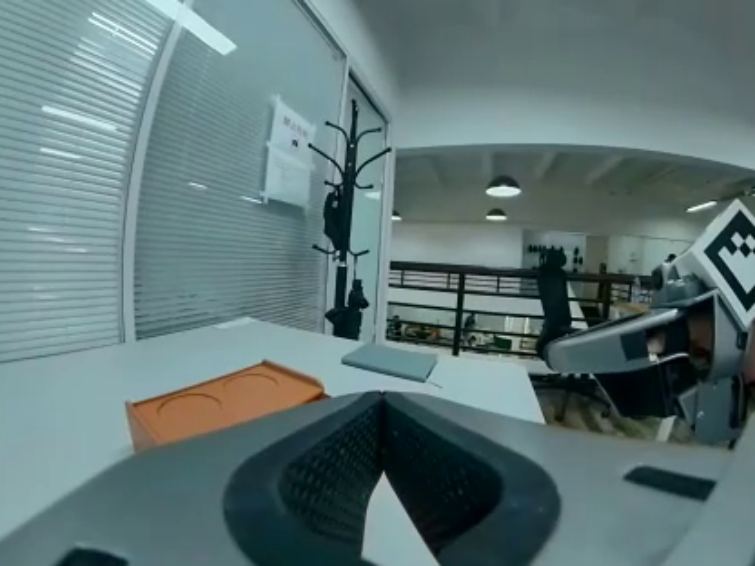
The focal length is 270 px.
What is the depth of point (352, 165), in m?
1.262
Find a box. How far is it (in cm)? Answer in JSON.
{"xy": [224, 400], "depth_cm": 33.5}
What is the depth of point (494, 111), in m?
2.375
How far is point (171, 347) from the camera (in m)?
0.625
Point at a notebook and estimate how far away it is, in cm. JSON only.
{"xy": [392, 363], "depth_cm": 67.0}
